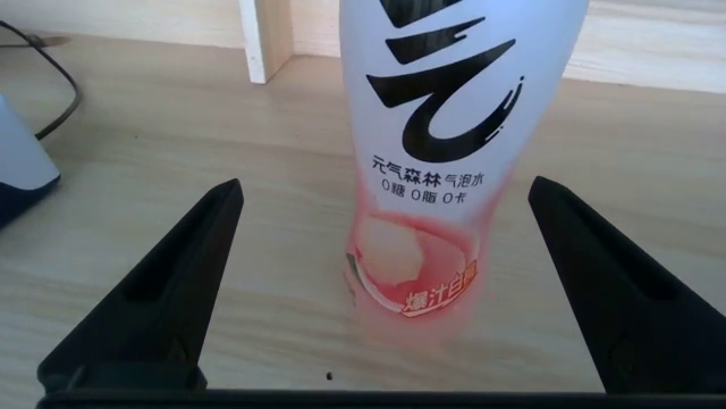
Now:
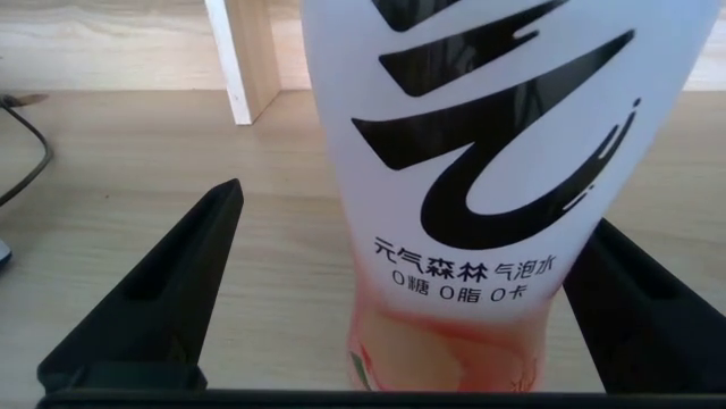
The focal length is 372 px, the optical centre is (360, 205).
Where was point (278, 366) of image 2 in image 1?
[285, 276]
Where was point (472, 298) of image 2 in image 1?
[431, 199]
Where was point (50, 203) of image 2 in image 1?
[86, 138]
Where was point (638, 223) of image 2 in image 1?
[590, 196]
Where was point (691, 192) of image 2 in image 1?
[640, 176]
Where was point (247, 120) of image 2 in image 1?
[262, 80]
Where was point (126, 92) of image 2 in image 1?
[146, 43]
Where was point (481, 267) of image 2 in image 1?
[437, 176]
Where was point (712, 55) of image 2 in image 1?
[688, 58]
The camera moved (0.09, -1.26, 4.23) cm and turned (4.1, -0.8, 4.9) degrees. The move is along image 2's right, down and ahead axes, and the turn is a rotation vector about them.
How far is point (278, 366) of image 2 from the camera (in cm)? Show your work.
Match in image 1: (285, 276)
Lens distortion: small
Without the rotation = (285, 276) rotated by (-4.1, 0.8, -4.9) degrees = (297, 310)
Parallax in y = 310 - 366 = -56 px
Pixels from centre = 310 - 205 = 105 px
Depth = (focal length · move down - pixels from centre · move ahead) / parallax = (372 · (-1.26) - 105 · 4.23) / (-56) = (-468.72 - 444.15) / (-56) = -912.87 / (-56) = 16.3 cm
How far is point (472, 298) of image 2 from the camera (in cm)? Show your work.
Match in image 1: (431, 199)
Lens distortion: small
Without the rotation = (431, 199) rotated by (-4.1, 0.8, -4.9) degrees = (437, 219)
Parallax in y = 219 - 298 = -79 px
Pixels from centre = 219 - 205 = 14 px
Depth = (focal length · move down - pixels from centre · move ahead) / parallax = (372 · (-1.26) - 14 · 4.23) / (-79) = (-468.72 - 59.22) / (-79) = -527.94 / (-79) = 6.7 cm
